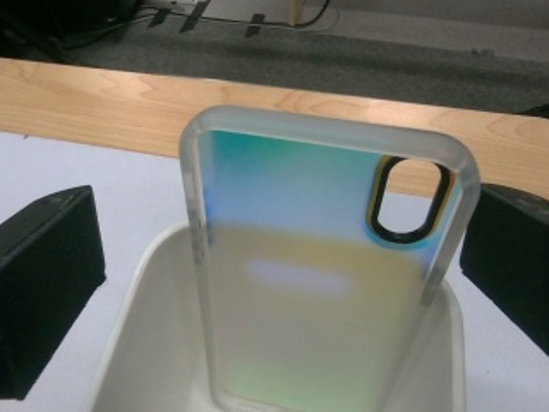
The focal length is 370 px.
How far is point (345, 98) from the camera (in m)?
0.30
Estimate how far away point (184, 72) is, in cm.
132.3
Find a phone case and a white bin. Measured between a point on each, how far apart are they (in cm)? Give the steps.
Phone case: at (318, 280), depth ≈ 11.9 cm
White bin: at (153, 373), depth ≈ 13.4 cm
Gap in the image plane ≈ 6.8 cm
Depth gap = 13.4 - 11.9 = 1.5 cm
Straight-line distance = sqrt(gap in the image plane^2 + depth gap^2) = sqrt(6.8^2 + 1.5^2) = 7.0 cm
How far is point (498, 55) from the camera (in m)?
1.24
